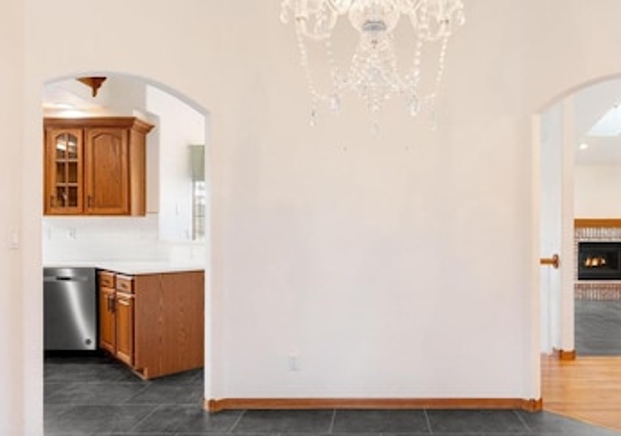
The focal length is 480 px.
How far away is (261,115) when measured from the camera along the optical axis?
3571 mm

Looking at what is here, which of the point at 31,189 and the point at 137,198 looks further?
the point at 137,198

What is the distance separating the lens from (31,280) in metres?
2.91

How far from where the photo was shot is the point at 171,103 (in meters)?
5.86

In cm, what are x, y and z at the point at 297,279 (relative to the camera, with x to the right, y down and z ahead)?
(-6, 45, 347)

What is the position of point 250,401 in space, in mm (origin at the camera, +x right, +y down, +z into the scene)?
(-400, 1321, 3450)

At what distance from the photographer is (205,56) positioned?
3564 millimetres

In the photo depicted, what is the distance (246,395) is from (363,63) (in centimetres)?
238

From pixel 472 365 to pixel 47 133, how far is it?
15.9 feet

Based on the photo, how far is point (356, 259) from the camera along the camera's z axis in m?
3.42

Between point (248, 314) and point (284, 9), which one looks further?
point (248, 314)

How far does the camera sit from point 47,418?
11.3ft

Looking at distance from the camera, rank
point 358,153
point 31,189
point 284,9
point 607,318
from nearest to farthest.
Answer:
1. point 284,9
2. point 31,189
3. point 358,153
4. point 607,318

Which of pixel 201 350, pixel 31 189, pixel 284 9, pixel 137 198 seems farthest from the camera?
pixel 137 198

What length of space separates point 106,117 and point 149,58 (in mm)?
2307

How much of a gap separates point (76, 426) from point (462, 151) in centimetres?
315

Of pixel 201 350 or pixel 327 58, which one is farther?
pixel 201 350

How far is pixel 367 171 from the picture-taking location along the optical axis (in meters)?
3.45

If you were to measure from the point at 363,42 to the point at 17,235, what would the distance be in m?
2.08

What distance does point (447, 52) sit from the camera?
341 cm

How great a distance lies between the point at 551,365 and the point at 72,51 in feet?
15.0

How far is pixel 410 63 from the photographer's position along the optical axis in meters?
3.46

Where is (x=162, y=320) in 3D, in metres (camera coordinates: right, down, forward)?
(-1.22, 0.90, 4.35)
